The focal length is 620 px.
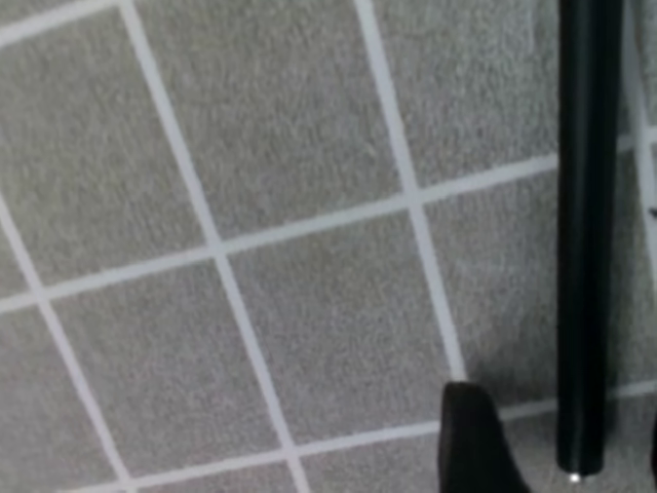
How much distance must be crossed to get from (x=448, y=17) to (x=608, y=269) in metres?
0.050

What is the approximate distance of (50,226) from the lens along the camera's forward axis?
12.5 centimetres

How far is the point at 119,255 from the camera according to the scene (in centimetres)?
12.6

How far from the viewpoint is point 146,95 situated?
115mm

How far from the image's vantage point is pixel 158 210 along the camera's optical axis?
0.122 metres

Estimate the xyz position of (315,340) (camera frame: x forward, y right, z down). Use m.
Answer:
(0.127, 0.000, 0.015)

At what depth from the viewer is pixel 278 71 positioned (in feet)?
0.366

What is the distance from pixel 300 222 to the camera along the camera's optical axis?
120 millimetres

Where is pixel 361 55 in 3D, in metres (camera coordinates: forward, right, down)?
(0.109, 0.008, -0.036)

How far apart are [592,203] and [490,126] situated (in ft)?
0.075

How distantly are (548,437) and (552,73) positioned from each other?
0.071 m

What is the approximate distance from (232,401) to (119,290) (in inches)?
1.31

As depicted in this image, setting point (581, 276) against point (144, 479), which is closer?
point (581, 276)

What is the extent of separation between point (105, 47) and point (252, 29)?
0.027m

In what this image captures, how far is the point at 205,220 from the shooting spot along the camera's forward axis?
121mm

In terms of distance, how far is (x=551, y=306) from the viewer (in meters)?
0.119

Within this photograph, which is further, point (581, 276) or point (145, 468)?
point (145, 468)

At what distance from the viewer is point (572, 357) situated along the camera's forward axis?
4.26 inches

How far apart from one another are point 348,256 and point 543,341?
0.135ft

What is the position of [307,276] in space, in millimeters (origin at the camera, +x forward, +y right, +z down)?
(123, -2, 2)
